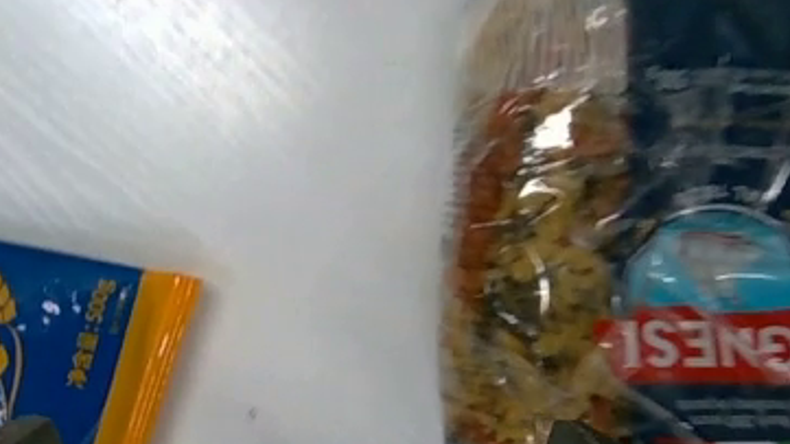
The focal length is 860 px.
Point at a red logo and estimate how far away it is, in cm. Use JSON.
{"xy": [666, 344], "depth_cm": 23.0}
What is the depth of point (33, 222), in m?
0.283
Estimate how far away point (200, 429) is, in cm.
29.5
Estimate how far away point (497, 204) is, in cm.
23.5
